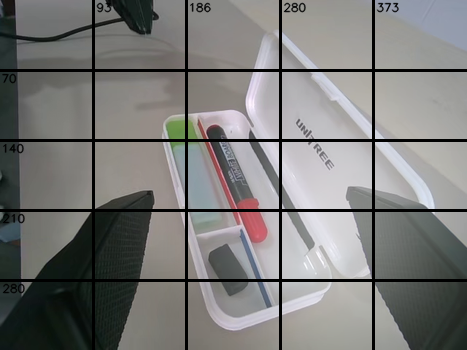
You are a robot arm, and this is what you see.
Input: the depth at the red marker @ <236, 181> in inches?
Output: The red marker @ <236, 181> sits about 10.0 inches away.
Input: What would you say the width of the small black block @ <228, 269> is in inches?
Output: About 0.7 inches across.
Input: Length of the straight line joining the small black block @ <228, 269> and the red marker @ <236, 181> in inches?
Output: About 3.1 inches, straight-line.
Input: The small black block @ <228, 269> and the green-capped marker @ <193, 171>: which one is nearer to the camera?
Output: The small black block is closer.
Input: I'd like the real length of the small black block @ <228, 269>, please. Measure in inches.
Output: It's about 1.3 inches long.
